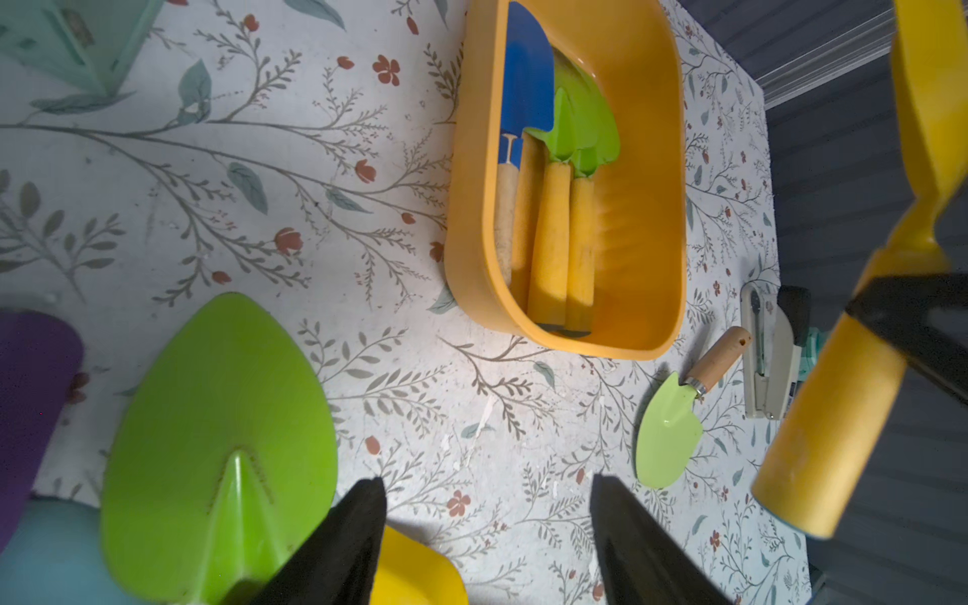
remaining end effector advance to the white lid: White lid not found
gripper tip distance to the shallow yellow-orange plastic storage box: 234 mm
